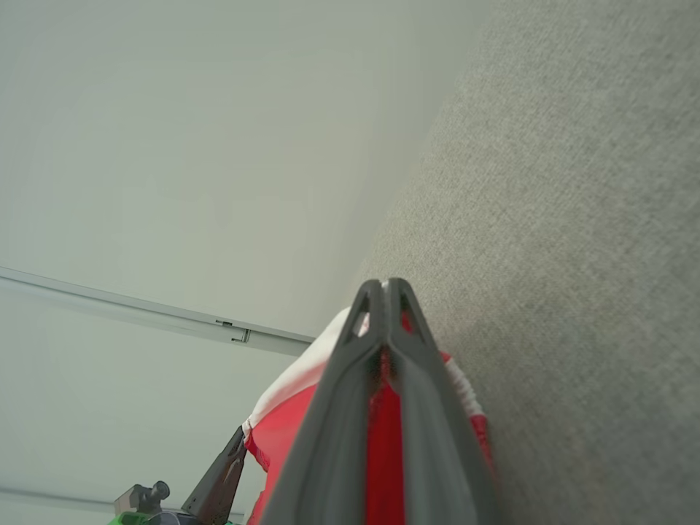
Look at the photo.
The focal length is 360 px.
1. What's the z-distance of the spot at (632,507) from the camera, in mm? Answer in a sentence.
The depth of the spot at (632,507) is 68 mm.
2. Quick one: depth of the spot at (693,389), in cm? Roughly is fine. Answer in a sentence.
The z-distance from the camera to the spot at (693,389) is 6 cm.
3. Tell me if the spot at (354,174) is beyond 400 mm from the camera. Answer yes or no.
yes
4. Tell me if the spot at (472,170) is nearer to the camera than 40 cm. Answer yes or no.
yes
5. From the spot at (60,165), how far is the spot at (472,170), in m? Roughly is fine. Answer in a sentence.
Measured point to point, the spot at (60,165) and the spot at (472,170) are 0.58 m apart.
